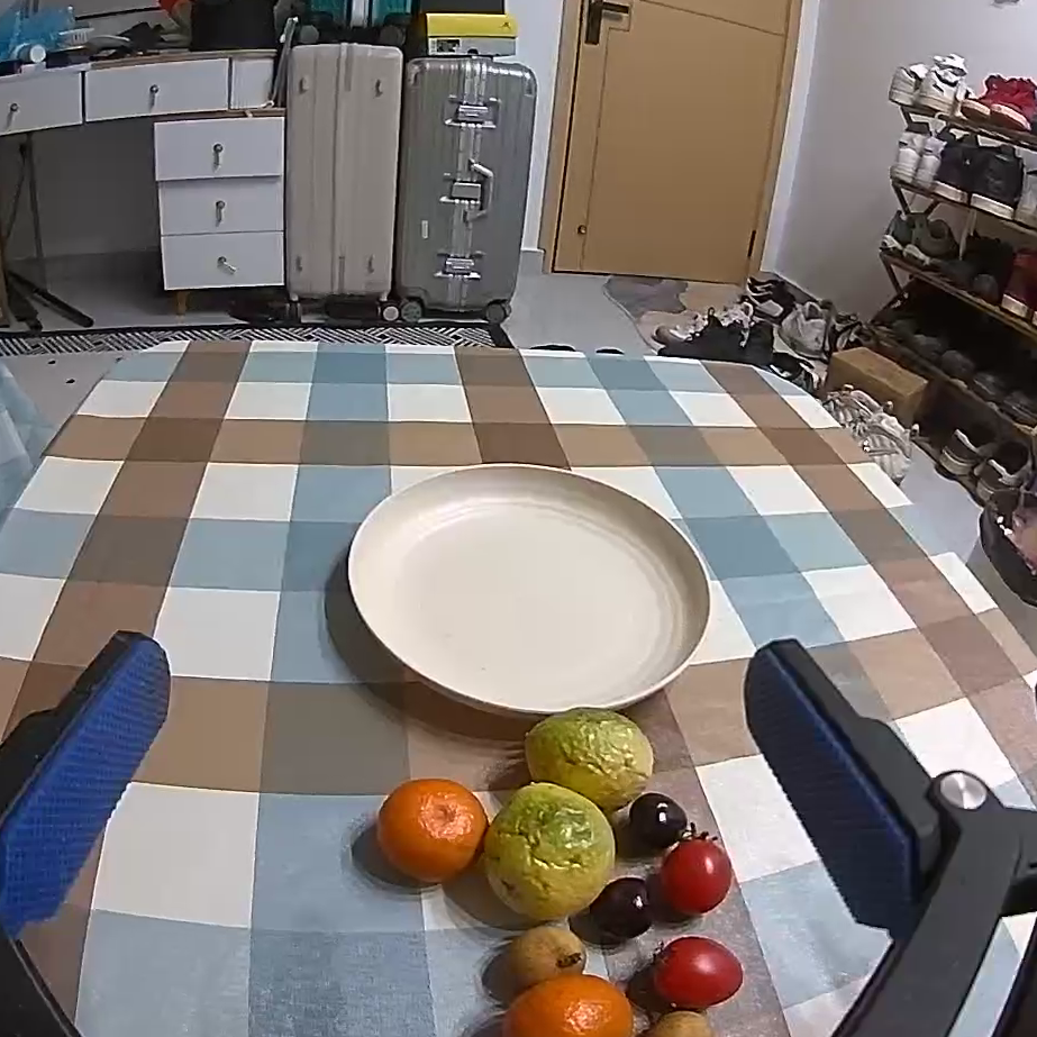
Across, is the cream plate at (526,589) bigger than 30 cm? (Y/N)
N
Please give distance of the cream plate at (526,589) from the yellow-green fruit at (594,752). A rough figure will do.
15 cm
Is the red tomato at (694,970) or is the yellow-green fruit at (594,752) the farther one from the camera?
the yellow-green fruit
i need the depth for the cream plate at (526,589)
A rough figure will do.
39 cm
